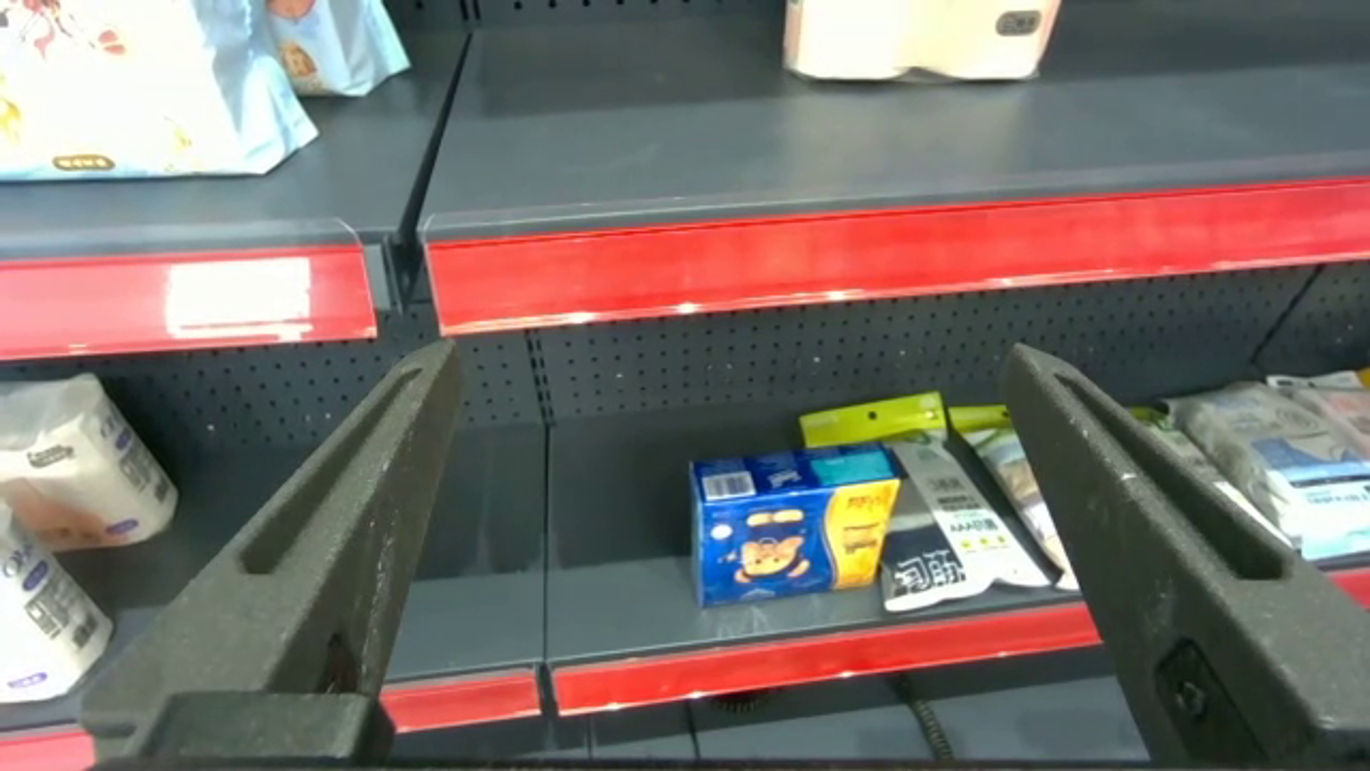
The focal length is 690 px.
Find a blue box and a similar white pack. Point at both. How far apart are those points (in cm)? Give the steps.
Blue box: pixel (793, 506), depth: about 54.7 cm
Similar white pack: pixel (54, 624), depth: about 54.0 cm
Difference across the image: about 58.9 cm
Depth difference = 54.7 - 54.0 = 0.7 cm
Total distance = sqrt(difference across the image^2 + depth difference^2) = sqrt(58.9^2 + 0.7^2) = 58.9 cm
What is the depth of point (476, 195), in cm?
31.3
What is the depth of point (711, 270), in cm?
30.8
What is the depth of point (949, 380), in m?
0.84
